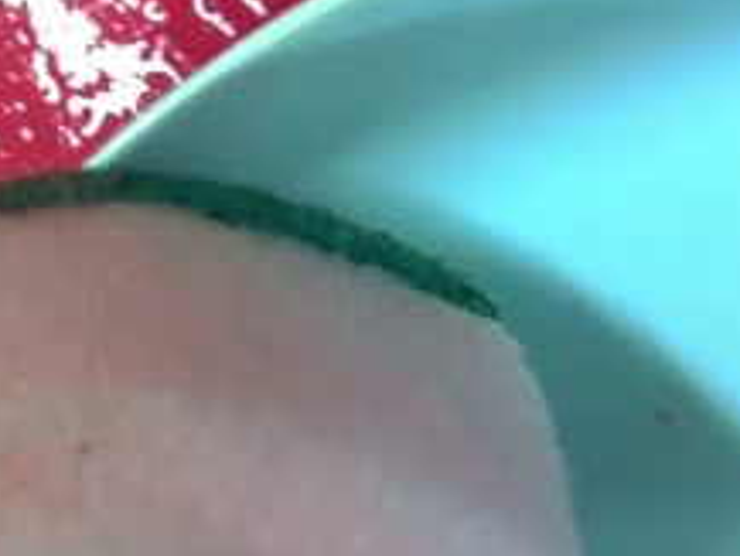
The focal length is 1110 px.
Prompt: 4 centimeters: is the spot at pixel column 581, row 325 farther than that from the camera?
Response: Yes.

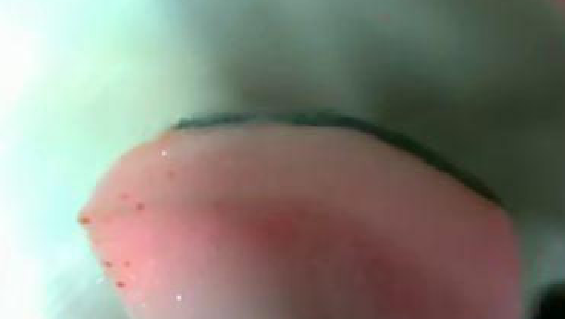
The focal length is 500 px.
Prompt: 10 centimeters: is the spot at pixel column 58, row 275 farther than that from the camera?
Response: No.

